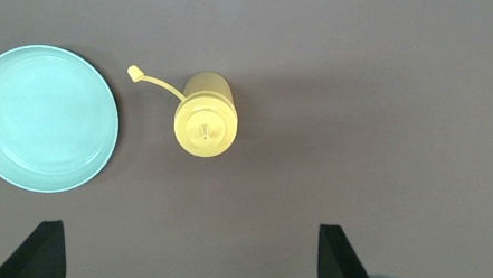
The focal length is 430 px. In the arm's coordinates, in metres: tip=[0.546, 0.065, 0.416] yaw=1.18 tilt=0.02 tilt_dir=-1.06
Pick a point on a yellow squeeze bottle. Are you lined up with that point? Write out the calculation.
Yellow squeeze bottle: at (205, 114)
Where the gripper would land: (213, 105)
Offset right in the picture ≈ -0.007 m
Offset up in the picture ≈ -0.008 m
Picture right, in the arm's axes = (cos(yaw), sin(yaw)) = (cos(1.18), sin(1.18)) = (0.381, 0.925)
Picture up, in the arm's axes = (-sin(yaw), cos(yaw)) = (-0.925, 0.381)
Move = offset right × picture right + offset up × picture up = -0.007 × (0.381, 0.925) + (-0.008) × (-0.925, 0.381) = (0.005, -0.010) m
New position = tip + move = (0.546, 0.065) + (0.005, -0.010) = (0.551, 0.055) m
Distance to move = √(0.005² + (-0.010)²) = 0.011 m
Lined up (within 0.02 m)? 0.011 < 0.02, so yes
